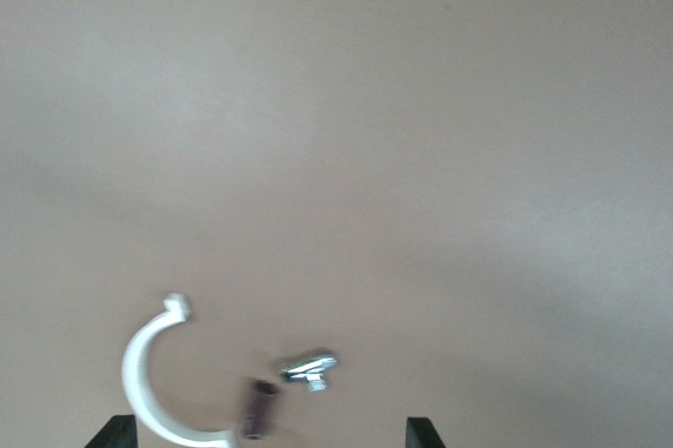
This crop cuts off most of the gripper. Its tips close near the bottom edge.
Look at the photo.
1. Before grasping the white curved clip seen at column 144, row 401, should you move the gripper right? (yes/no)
No.
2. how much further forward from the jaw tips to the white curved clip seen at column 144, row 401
35.9 cm.
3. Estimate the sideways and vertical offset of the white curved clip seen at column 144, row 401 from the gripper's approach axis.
Left 17.3 cm and down 12.3 cm.
